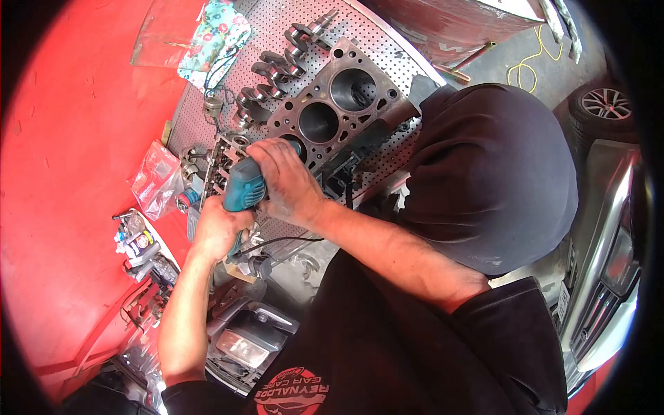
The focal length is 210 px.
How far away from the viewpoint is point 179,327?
0.217 m

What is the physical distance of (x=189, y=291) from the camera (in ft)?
0.764

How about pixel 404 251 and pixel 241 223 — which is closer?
pixel 404 251

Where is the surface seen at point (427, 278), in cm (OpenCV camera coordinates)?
(11.5, 7.2, 21.2)

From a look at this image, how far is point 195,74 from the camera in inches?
21.63

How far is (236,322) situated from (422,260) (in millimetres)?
1636

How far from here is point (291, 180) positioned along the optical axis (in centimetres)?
28.6

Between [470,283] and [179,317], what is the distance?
37.0 centimetres

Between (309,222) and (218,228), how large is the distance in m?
0.130

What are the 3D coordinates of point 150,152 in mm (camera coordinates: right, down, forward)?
(-817, -293, 719)

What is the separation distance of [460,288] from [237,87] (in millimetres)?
776

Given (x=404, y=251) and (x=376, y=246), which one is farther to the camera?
(x=376, y=246)

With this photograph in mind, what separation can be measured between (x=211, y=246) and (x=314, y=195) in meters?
0.166

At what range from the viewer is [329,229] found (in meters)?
0.298

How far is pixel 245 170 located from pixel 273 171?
0.038 m

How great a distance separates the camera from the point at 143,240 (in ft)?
2.431

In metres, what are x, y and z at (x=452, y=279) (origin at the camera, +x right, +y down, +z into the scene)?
(0.138, 0.070, 0.194)

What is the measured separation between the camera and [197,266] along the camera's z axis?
0.794 ft

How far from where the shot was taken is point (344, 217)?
0.294 meters

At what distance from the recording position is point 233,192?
257 mm
